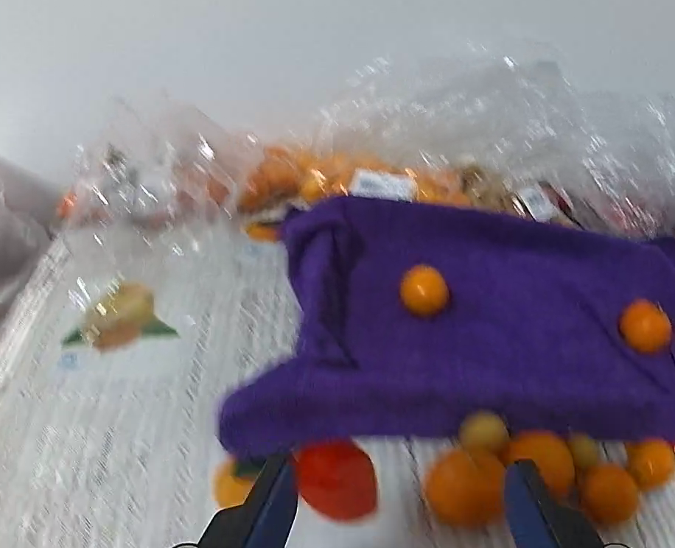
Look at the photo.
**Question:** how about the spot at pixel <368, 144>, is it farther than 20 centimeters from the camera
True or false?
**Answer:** True.

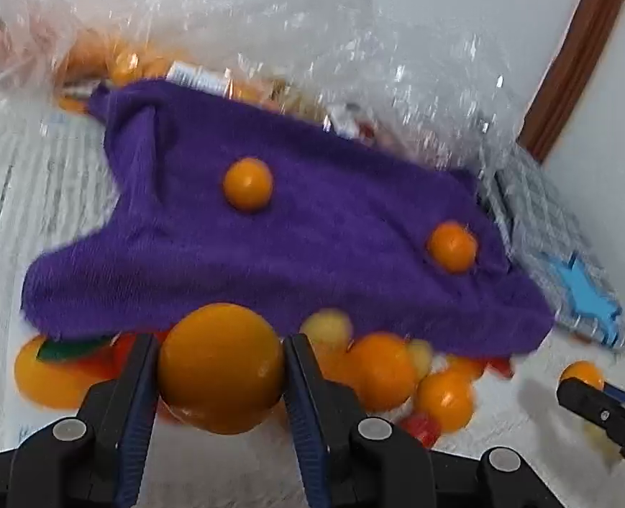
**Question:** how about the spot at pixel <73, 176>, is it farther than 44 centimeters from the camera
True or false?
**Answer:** False.

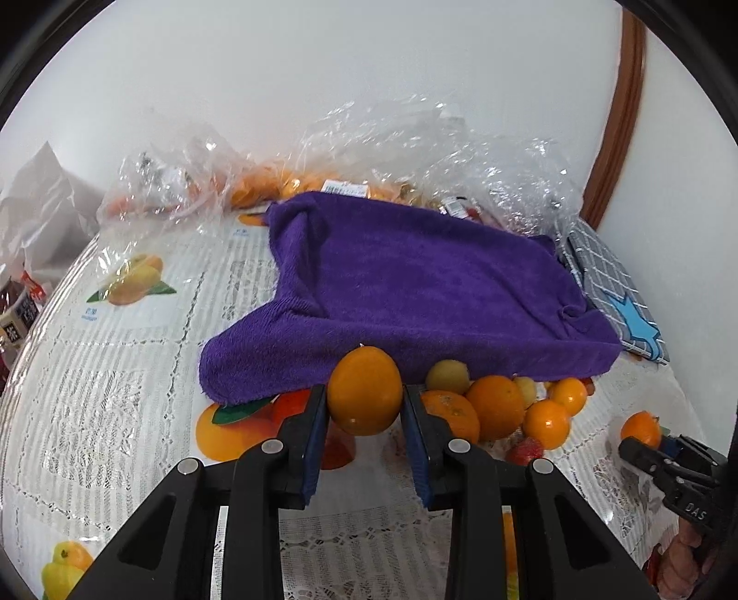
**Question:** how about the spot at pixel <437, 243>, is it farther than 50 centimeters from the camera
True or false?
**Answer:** False.

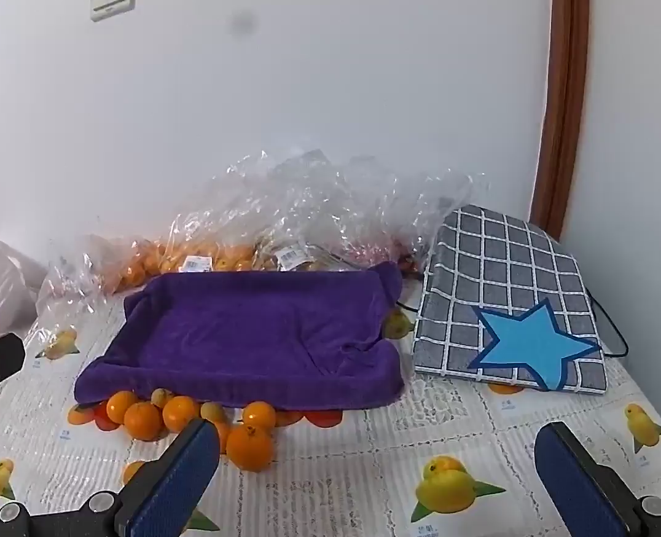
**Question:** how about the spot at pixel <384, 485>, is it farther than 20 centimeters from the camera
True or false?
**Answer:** True.

